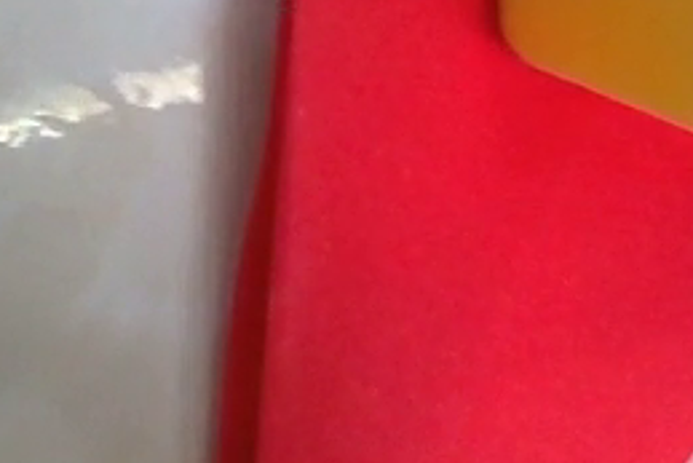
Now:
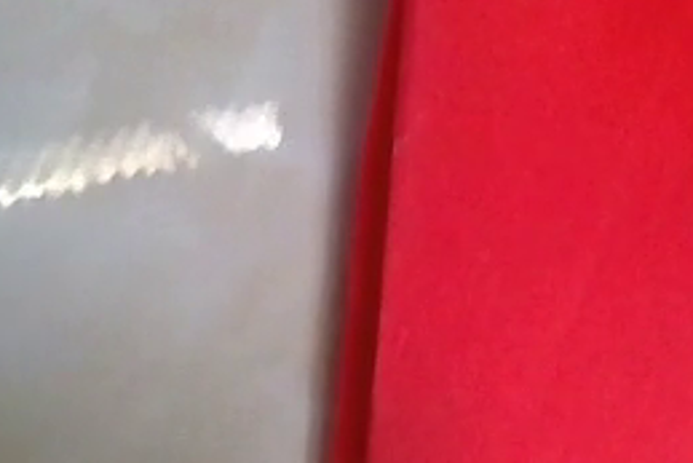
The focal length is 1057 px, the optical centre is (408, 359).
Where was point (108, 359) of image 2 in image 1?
out of view
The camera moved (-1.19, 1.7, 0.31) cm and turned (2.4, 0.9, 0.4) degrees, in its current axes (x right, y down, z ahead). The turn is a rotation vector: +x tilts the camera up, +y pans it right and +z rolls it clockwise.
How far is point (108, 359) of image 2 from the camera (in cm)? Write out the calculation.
Match in image 1: out of view, so can't triangulate
Depth ~ 7.6 cm
